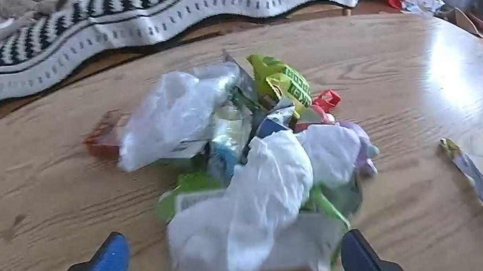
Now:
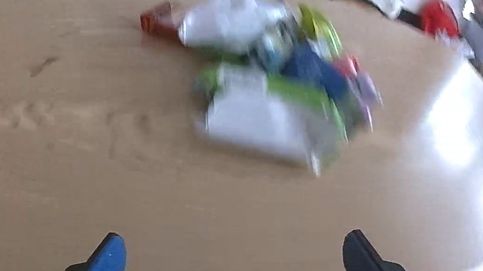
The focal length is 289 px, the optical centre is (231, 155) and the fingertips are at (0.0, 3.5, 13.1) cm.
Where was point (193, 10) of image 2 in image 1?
[130, 122]
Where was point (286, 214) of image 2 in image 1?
out of view
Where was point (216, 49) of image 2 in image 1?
[167, 160]
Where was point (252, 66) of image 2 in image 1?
[212, 171]
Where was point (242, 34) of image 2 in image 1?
[190, 131]
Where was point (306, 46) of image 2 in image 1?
[266, 116]
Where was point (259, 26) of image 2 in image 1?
[207, 111]
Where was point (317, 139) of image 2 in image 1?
[317, 241]
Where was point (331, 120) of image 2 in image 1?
[324, 213]
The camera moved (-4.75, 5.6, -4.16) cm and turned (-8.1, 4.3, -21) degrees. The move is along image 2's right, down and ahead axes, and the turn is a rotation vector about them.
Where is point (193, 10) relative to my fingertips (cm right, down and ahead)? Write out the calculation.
Match in image 1: (130, 122)
Lens distortion: noticeable, but triangulation still works here
With the camera's turn undone = (130, 122) rotated by (8.1, -4.3, 21) degrees = (129, 38)
Shift in x = 129 - 193 = -64 px
Pixels from centre = 129 - 231 = -102 px
Depth = (focal length · move right - pixels from centre · move ahead) / shift = (289 · (-4.75) - (-102) · (-4.16)) / (-64) = (-1372.75 - 424.32) / (-64) = -1797.07 / (-64) = 28.1 cm
Right of the camera ≈ -4.1 cm
Down from the camera ≈ -15.8 cm
Offset = (right, down, depth) - fingertips = (-4.1, -15.8, 28.1) - (0.0, 3.5, 13.1) = (-4.1, -19.3, 15.0) cm
Is that point where the fingertips would close? no
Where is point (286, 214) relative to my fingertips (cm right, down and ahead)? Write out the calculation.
Match in image 1: out of view, so can't triangulate
Estimated depth ≈ 21.4 cm
Right of the camera = (x - centre x) · depth / focal length = (286 - 231) · 21.4 / 289 = 4.1 cm
Down from the camera = (y - centre y) · depth / focal length = (214 - 155) · 21.4 / 289 = 4.4 cm
Offset = (right, down, depth) - fingertips = (4.1, 4.4, 21.4) - (0.0, 3.5, 13.1) = (4.1, 0.9, 8.3) cm
Is that point where the fingertips would close? no
